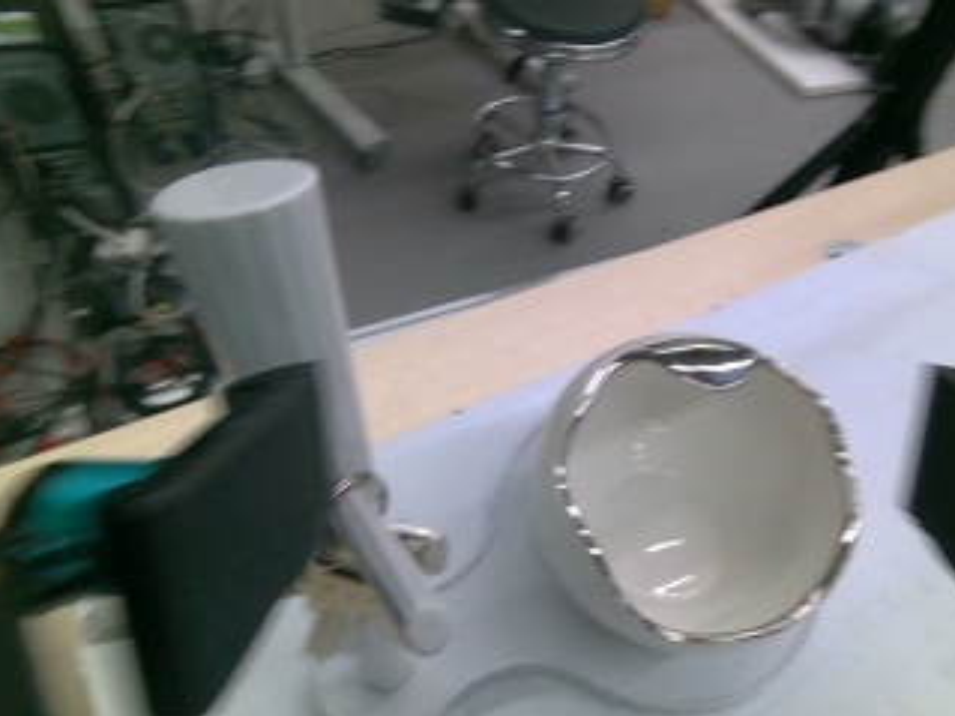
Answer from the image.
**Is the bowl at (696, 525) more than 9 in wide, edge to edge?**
No

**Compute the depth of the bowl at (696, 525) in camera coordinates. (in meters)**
0.325

